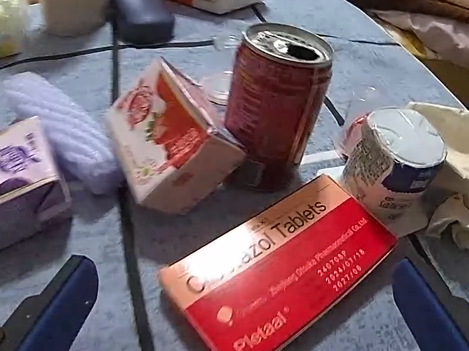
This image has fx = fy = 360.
If you push the yogurt cup toward the centre of the photo, on which side of it are you, left or right? Answer in JSON.
Answer:
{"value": "right"}
To slide the yogurt cup to the nearest side edge of the photo, which way should it move, left or right? Answer in JSON.
Answer:
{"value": "right"}
